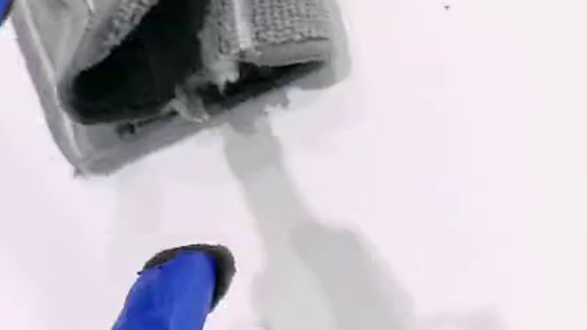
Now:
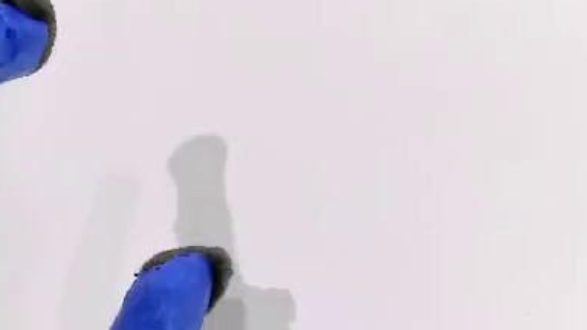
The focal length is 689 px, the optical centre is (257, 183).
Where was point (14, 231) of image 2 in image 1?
out of view
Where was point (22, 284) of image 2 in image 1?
out of view
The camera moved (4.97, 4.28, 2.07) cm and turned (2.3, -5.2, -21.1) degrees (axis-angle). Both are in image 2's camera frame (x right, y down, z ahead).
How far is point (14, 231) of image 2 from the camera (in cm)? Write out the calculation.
Same point in image 1: out of view, so can't triangulate
Estimated depth ≈ 18.0 cm
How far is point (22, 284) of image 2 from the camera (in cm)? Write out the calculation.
Same point in image 1: out of view, so can't triangulate
Estimated depth ≈ 17.9 cm
